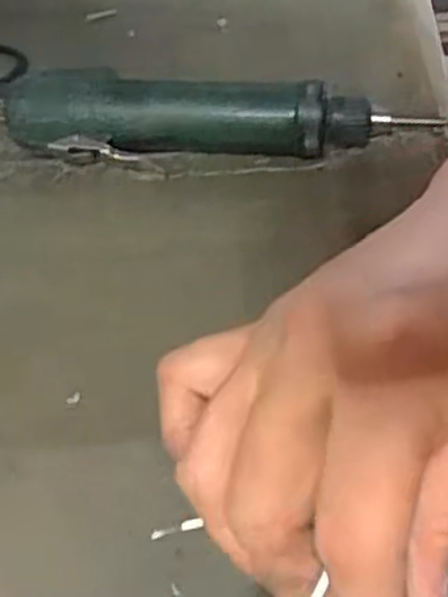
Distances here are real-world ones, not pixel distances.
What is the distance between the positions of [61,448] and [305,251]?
0.488 feet

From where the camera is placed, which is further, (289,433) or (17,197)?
(17,197)

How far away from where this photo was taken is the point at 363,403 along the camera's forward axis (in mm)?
173

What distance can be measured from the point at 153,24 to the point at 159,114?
0.527 feet

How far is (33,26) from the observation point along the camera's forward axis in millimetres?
602

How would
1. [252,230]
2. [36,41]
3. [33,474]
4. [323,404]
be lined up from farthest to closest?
[36,41]
[252,230]
[33,474]
[323,404]

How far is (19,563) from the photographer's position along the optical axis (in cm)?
30.8

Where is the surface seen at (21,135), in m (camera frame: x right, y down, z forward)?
(-0.117, -0.094, 0.459)

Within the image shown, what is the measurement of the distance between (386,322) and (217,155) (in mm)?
293

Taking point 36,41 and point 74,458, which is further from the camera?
point 36,41

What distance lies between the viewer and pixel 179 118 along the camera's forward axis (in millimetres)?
445

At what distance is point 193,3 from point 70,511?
0.41m

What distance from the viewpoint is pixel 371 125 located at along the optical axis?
441 mm

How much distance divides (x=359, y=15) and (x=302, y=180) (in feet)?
0.63

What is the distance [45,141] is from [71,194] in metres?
0.04

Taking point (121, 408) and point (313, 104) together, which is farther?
point (313, 104)

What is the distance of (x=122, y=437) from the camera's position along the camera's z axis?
337 mm

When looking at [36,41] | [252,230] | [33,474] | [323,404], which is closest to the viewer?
[323,404]

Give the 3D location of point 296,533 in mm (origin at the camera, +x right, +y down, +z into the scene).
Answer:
(16, 52, 188)

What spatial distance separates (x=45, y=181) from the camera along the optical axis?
459mm

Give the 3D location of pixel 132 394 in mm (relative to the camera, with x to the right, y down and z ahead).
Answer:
(-39, 40, 347)

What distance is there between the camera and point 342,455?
0.17 m

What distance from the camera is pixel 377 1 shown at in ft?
1.91
